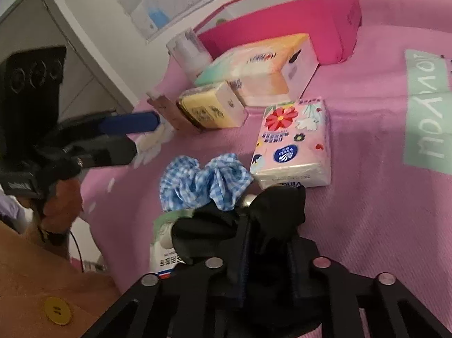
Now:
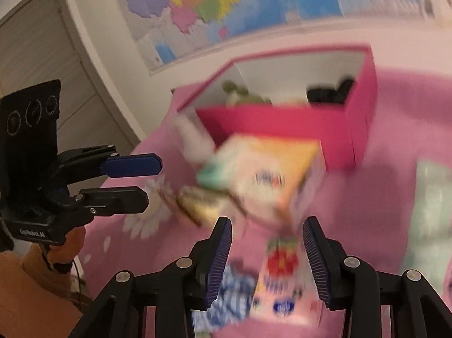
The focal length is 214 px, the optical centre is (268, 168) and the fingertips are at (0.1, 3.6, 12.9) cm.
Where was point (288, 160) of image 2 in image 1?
[279, 44]
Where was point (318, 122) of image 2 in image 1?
[302, 13]
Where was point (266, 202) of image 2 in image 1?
[260, 73]
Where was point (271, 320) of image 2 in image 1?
[273, 169]
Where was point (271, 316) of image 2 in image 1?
[273, 163]
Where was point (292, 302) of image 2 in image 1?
[294, 145]
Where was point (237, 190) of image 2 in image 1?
[233, 74]
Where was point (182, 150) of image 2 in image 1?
[181, 64]
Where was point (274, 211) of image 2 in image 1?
[268, 79]
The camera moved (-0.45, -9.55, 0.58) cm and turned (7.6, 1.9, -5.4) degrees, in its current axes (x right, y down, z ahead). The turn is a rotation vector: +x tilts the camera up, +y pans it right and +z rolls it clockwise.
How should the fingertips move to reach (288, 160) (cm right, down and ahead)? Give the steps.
Same point in image 1: (279, 44)
Lens distortion: too large to triangulate
Depth: about 21.1 cm
Right of the camera = (x - centre x) * depth / focal length = (288 - 268) * 21.1 / 214 = 2.0 cm
Down from the camera = (y - centre y) * depth / focal length = (160 - 168) * 21.1 / 214 = -0.8 cm
From the fingertips = (right, down, depth) - fingertips = (2.0, -0.8, 21.1) - (0.1, 3.6, 12.9) = (1.9, -4.4, 8.2) cm
Would the fingertips close on that exact spot? no
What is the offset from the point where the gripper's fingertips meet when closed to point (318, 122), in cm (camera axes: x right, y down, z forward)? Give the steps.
Same point in image 1: (302, 13)
Lens distortion: too large to triangulate
Depth: about 20.3 cm
Right of the camera: about 4.9 cm
Down from the camera: about -4.5 cm
From the fingertips = (right, down, depth) - fingertips = (4.9, -4.5, 20.3) - (0.1, 3.6, 12.9) = (4.8, -8.1, 7.4) cm
Would the fingertips close on that exact spot? no
